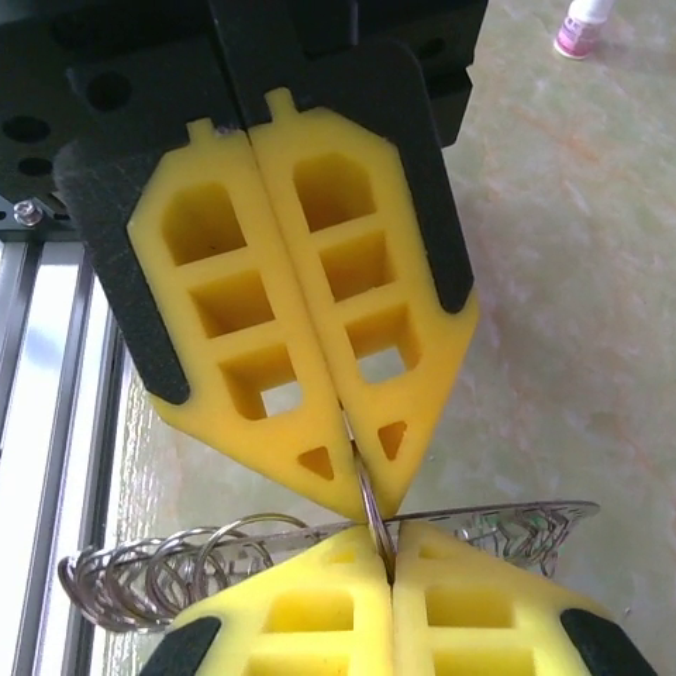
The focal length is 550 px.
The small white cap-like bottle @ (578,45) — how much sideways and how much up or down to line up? Right: 14.9 centimetres; up: 10.2 centimetres
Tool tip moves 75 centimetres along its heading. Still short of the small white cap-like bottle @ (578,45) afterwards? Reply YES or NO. NO
